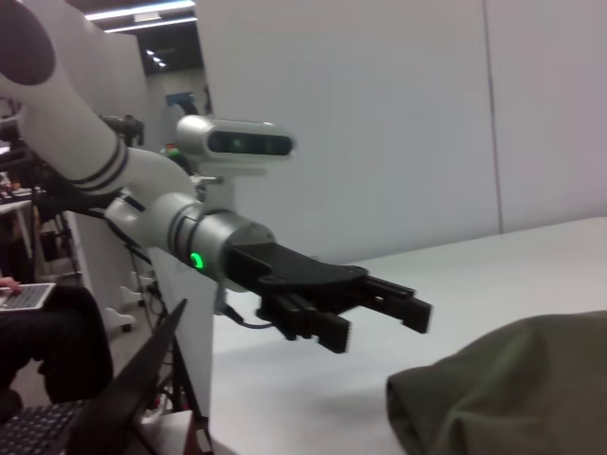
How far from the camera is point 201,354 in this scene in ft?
5.602

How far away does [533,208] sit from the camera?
2.900ft

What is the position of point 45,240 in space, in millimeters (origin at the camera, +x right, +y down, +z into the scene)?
(-2309, 94, 5079)

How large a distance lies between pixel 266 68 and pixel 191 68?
4359 mm

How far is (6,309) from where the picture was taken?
1.618 metres

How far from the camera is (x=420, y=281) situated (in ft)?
2.323

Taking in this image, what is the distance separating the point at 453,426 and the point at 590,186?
651mm

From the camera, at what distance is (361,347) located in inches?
21.36

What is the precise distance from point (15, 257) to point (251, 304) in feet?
12.911

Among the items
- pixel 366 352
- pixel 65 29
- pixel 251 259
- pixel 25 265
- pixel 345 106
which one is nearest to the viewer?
pixel 251 259

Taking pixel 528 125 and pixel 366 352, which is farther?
pixel 528 125

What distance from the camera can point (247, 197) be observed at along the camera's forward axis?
2.681ft

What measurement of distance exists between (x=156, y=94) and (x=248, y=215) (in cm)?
438.9

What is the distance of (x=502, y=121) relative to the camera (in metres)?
0.851

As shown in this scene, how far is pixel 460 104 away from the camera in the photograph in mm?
838

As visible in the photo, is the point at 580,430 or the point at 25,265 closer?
the point at 580,430

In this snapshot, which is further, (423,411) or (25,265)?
(25,265)

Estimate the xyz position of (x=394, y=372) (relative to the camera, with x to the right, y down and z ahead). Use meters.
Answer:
(0.071, 0.120, 0.485)

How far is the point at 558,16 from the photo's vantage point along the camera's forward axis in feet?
2.704

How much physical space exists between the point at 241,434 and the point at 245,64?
20.32 inches

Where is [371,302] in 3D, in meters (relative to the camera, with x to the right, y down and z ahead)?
(0.046, 0.055, 0.432)

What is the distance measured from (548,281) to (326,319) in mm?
370

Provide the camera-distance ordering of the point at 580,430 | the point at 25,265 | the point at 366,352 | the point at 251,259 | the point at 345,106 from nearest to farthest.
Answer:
the point at 580,430 < the point at 251,259 < the point at 366,352 < the point at 345,106 < the point at 25,265
